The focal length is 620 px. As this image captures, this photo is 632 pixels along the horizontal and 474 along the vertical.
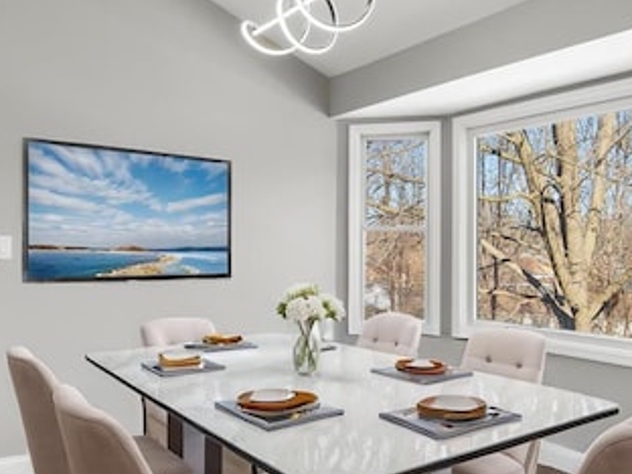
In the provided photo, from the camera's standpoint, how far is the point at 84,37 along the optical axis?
372 centimetres

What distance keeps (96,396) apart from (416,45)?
2.90m

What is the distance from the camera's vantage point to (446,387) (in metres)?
2.13

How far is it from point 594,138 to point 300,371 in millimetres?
2367

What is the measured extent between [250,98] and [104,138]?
107 cm

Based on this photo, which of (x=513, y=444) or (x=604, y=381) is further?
(x=604, y=381)

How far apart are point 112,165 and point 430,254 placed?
2.20 metres

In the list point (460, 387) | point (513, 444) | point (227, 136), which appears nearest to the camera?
point (513, 444)

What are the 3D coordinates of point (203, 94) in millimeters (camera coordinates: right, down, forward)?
(-746, -944, 4154)

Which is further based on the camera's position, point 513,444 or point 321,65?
point 321,65

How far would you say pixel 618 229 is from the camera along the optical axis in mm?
3508

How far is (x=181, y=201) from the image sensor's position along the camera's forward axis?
13.2 ft

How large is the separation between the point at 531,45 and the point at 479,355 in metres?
1.58

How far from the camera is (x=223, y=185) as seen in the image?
421cm

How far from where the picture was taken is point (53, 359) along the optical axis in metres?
3.58

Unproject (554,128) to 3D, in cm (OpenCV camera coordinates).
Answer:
(146, -66, 383)

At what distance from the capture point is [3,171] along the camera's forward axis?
345cm

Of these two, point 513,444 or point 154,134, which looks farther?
point 154,134

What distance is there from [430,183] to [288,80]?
1.26m

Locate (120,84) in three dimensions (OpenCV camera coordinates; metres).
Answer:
(-1.20, -0.93, 3.84)

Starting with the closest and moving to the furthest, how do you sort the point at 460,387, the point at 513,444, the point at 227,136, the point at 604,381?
the point at 513,444 → the point at 460,387 → the point at 604,381 → the point at 227,136

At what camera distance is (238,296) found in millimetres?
4259

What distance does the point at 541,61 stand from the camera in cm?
320
